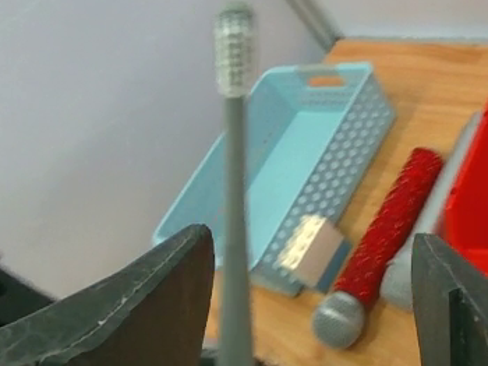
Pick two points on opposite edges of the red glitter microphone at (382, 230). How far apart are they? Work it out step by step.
Real span ≈ 23.0 cm
Edge pixels: (326, 344), (424, 148)
Span in pixels = √((424 − 326)² + (344 − 148)²) = 219 px
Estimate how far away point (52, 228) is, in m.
0.78
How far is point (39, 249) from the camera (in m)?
0.78
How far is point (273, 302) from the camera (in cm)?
68.7
